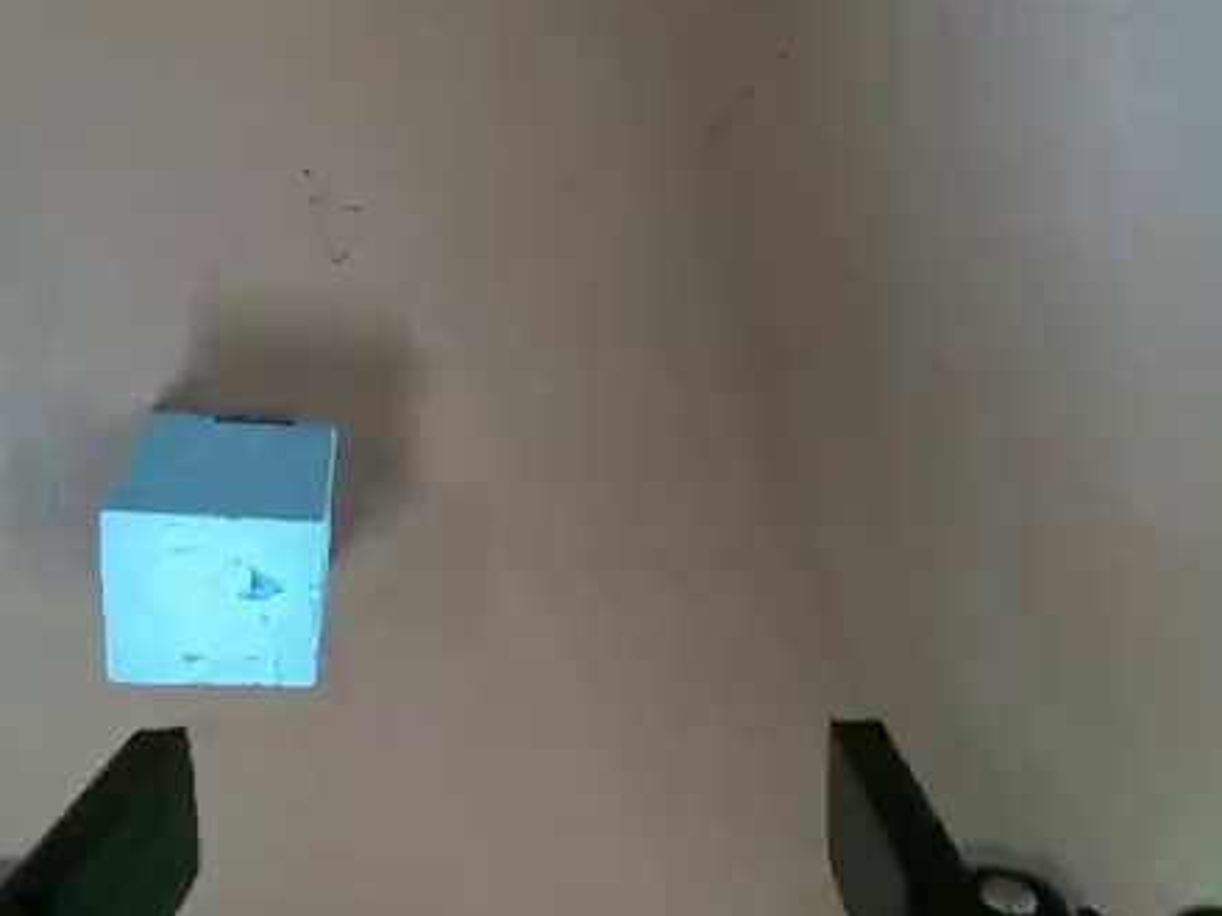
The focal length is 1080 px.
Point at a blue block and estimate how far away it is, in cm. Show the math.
Location: (224, 549)
Endpoints: (206, 685), (222, 418)
Span in the image = √((222 − 206)² + (685 − 418)²) = 267 px
Actual span ≈ 8.2 cm
Depth = focal length × actual span / span in the image = 1080 × 8.2 / 267 = 33.2 cm
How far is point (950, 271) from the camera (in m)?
0.36
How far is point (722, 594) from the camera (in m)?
0.41
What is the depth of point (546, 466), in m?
0.37
